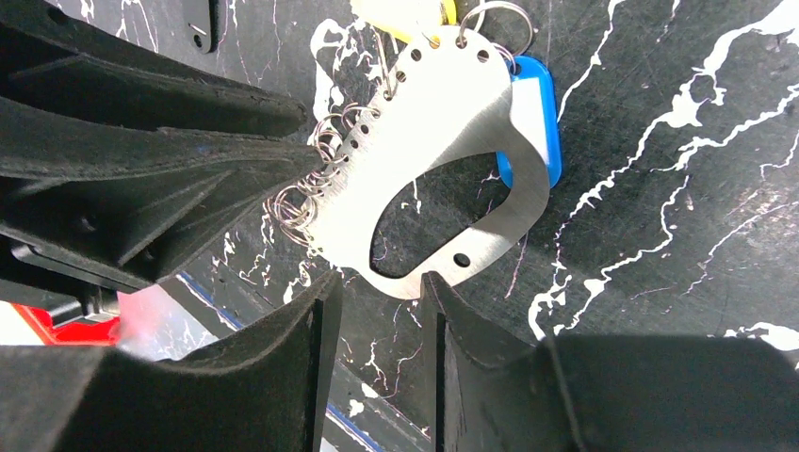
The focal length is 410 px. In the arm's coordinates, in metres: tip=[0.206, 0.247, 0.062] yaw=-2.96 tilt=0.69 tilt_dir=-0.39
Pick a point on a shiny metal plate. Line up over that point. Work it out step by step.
Shiny metal plate: at (442, 122)
Spot straight below the gripper: (443, 224)
Offset right in the image: about 0.002 m
Offset up in the image: about 0.048 m
Image right, in the arm's axes = (cos(yaw), sin(yaw)) = (cos(-2.96), sin(-2.96)) = (-0.984, -0.181)
Image up, in the arm's axes = (-sin(yaw), cos(yaw)) = (0.181, -0.984)
Move = offset right * image right + offset up * image up = 0.002 * (-0.984, -0.181) + 0.048 * (0.181, -0.984) = (0.007, -0.048) m
New position = tip + move = (0.206, 0.247) + (0.007, -0.048) = (0.213, 0.199) m
Length of the move = sqrt(0.007^2 + (-0.048)^2) = 0.049 m
Lined up to begin with (within 0.02 m)? 0.049 >= 0.02, so no
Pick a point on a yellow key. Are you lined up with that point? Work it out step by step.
Yellow key: at (403, 19)
Spot straight below the gripper: (443, 224)
Offset right in the image: about -0.016 m
Offset up in the image: about 0.082 m
Image right, in the arm's axes = (cos(yaw), sin(yaw)) = (cos(-2.96), sin(-2.96)) = (-0.984, -0.181)
Image up, in the arm's axes = (-sin(yaw), cos(yaw)) = (0.181, -0.984)
Move = offset right * image right + offset up * image up = -0.016 * (-0.984, -0.181) + 0.082 * (0.181, -0.984) = (0.031, -0.078) m
New position = tip + move = (0.206, 0.247) + (0.031, -0.078) = (0.237, 0.169) m
Length of the move = sqrt(0.031^2 + (-0.078)^2) = 0.084 m
Lined up (within 0.02 m)? 0.084 >= 0.02, so no
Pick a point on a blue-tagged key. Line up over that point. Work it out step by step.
Blue-tagged key: at (533, 115)
Spot straight below the gripper: (443, 224)
Offset right in the image: about 0.034 m
Offset up in the image: about 0.055 m
Image right, in the arm's axes = (cos(yaw), sin(yaw)) = (cos(-2.96), sin(-2.96)) = (-0.984, -0.181)
Image up, in the arm's axes = (-sin(yaw), cos(yaw)) = (0.181, -0.984)
Move = offset right * image right + offset up * image up = 0.034 * (-0.984, -0.181) + 0.055 * (0.181, -0.984) = (-0.024, -0.060) m
New position = tip + move = (0.206, 0.247) + (-0.024, -0.060) = (0.182, 0.187) m
Length of the move = sqrt((-0.024)^2 + (-0.060)^2) = 0.065 m
Lined up to begin with (within 0.02 m)? 0.065 >= 0.02, so no
